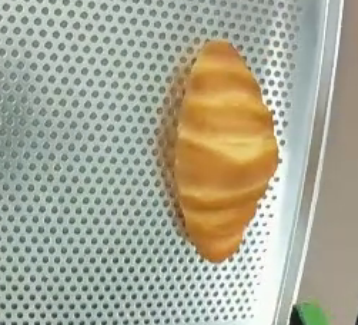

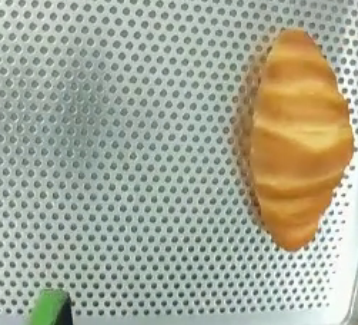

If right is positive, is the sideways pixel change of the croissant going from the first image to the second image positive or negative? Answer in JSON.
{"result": "positive"}
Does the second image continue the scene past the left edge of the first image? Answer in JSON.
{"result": "yes"}
